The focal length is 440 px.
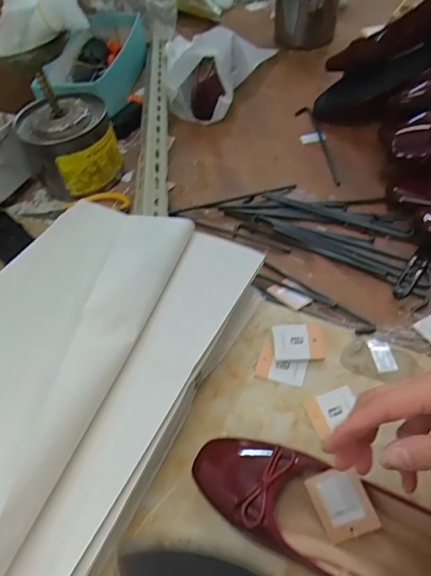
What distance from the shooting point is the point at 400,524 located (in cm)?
35.8

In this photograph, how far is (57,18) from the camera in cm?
51.9

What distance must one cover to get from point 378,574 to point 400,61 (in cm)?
67.4

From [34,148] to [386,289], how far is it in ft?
1.675

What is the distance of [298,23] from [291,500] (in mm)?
903

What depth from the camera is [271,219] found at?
0.625 meters

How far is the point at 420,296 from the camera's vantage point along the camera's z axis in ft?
1.695

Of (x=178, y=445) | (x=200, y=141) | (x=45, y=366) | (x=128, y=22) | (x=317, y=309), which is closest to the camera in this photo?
(x=45, y=366)

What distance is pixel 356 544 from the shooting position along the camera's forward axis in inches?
13.93

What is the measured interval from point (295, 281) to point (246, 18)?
74.8 centimetres

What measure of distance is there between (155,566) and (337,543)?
17.4 centimetres

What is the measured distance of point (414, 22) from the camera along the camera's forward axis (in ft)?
1.847

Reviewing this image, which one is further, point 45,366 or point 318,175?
point 318,175

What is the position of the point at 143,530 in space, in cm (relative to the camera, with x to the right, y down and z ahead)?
(-6.3, 21.4, 38.9)

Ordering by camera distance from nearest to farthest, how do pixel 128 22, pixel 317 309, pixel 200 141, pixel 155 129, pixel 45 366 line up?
pixel 45 366
pixel 317 309
pixel 155 129
pixel 200 141
pixel 128 22

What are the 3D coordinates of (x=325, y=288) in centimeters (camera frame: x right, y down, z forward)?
(13.3, 0.1, 53.4)

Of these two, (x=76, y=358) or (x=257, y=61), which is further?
(x=257, y=61)

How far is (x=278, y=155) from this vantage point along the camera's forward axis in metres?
0.724

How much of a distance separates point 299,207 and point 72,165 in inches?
13.07

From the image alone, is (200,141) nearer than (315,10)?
Yes

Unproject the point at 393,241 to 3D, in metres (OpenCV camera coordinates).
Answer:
(0.233, -0.060, 0.579)

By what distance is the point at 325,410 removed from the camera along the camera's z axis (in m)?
0.436

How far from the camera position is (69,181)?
2.161 ft
